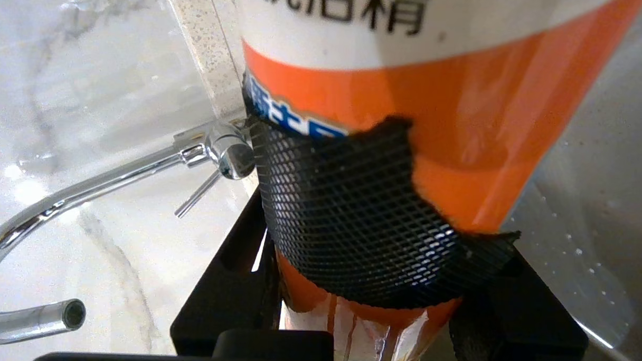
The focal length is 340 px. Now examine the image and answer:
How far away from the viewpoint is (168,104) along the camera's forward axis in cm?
44.9

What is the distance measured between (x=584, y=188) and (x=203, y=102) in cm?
45.1

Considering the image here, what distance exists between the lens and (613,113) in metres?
0.280

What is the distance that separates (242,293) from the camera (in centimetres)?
8.2

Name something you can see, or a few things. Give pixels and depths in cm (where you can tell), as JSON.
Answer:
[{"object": "orange detergent bottle", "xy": [464, 124]}, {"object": "chrome tap", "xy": [94, 188], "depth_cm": 38.7}]

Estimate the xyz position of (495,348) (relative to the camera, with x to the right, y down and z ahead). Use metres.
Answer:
(0.039, 0.038, 0.076)

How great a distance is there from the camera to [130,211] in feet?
1.629

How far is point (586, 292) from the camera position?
38.2 centimetres

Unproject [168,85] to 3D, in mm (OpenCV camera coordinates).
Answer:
(-192, -120, 439)

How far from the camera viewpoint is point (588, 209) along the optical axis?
0.336 metres

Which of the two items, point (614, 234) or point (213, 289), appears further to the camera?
point (614, 234)

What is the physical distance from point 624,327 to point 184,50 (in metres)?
0.594

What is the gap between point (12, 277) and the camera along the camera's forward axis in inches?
19.43

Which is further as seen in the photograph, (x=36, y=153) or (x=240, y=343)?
(x=36, y=153)

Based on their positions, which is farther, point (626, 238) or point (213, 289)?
point (626, 238)

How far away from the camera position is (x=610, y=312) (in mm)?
367

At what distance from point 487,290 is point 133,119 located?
46.4cm

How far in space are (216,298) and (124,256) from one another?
0.534m
